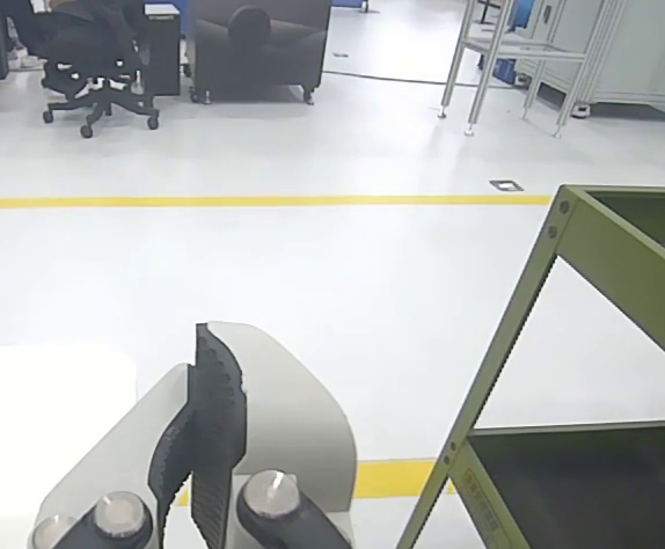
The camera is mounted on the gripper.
**Question:** Estimate the distance from the camera to the spot at <155, 147>.
**Answer:** 2.72 m.

**Question:** From the camera's viewpoint, is the spot at <100, 184> closer in than the spot at <440, 138>? Reply YES or NO.
**Answer:** YES.

**Question:** How far does the spot at <496, 409> lie from the point of view of this shot?
**Answer:** 1.52 m.

**Question:** Which is at a greater distance from the camera, the spot at <581, 363> or the spot at <156, 111>?
**Answer:** The spot at <156, 111>.

**Question:** What's the z-distance of the spot at <394, 294> from the camera?
**Answer:** 1.93 m.

**Question:** How far is the spot at <156, 111> located from the spot at <440, 138>?
**Answer:** 1.51 m.

**Question:** distance between the spot at <394, 294> and the spot at <581, 363>?
**Answer:** 0.58 m.

